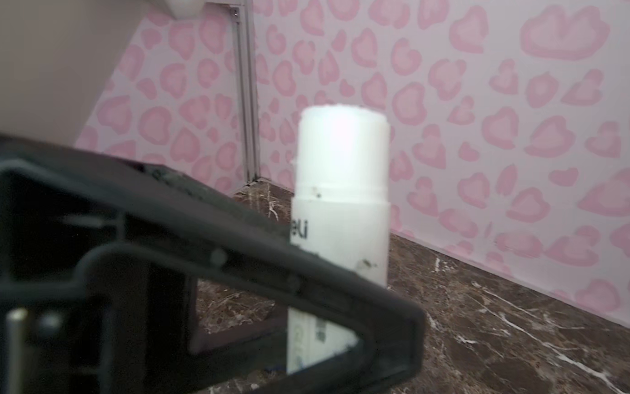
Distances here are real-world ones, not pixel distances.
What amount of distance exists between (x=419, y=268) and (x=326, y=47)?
1.477ft

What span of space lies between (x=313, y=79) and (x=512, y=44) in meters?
0.372

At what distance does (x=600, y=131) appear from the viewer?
1.409 ft

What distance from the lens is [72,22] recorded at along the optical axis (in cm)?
7.2

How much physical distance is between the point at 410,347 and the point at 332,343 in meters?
0.017

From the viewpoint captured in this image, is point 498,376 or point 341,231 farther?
point 498,376

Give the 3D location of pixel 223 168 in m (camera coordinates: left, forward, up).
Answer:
(0.234, 0.804, 0.068)

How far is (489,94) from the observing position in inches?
19.53

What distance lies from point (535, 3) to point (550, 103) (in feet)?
0.441

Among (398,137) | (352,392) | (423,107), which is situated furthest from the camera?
(398,137)

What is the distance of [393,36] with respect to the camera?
1.814 ft

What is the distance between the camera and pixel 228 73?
2.414 feet

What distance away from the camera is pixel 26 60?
2.62 inches

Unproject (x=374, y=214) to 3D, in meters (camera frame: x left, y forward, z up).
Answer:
(-0.014, 0.070, -0.004)

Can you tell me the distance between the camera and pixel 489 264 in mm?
579

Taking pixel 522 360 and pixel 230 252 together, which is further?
pixel 522 360

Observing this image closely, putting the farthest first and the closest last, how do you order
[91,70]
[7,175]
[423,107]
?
[423,107], [91,70], [7,175]

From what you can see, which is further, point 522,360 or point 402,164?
point 402,164

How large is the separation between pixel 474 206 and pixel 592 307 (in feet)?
0.810

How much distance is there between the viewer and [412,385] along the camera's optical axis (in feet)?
1.216

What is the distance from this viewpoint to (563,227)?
1.612 ft

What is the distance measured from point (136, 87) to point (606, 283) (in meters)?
0.879

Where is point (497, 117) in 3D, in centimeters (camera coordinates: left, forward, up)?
(-30.3, 49.8, 12.3)
